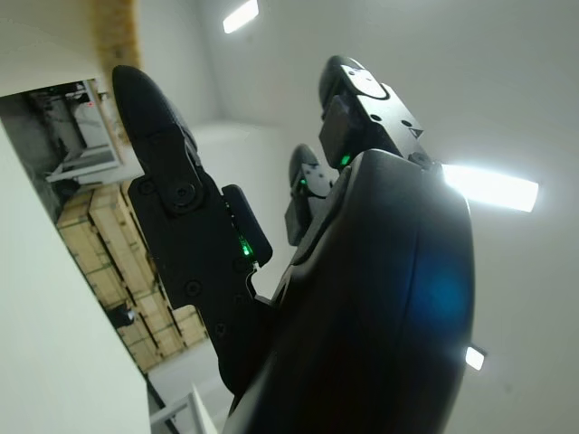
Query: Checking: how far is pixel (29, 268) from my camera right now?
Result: approximately 0.33 m
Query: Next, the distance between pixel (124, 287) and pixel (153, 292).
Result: approximately 0.23 m
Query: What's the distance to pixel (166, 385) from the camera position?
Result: approximately 2.57 m
